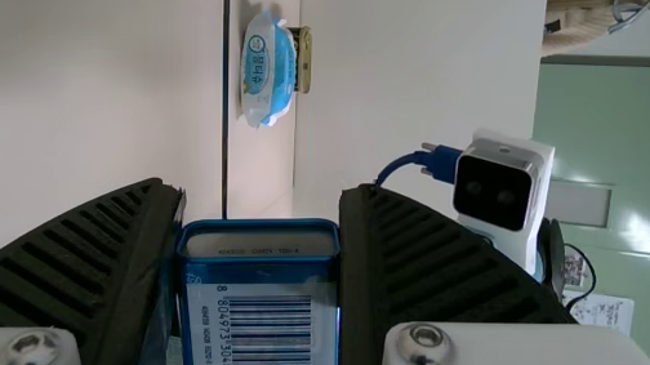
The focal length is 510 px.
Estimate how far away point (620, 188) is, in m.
2.47
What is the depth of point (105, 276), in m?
0.09
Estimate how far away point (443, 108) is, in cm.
82.9
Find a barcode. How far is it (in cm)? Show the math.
Position in the image: (271, 333)
Endpoints: (231, 339), (311, 339)
Size in the image = 311 - 231 = 80 px
Actual size ≈ 1.8 cm
Distance from the camera = focal length · actual size / size in the image = 510 · 1.8 / 80 = 11.5 cm
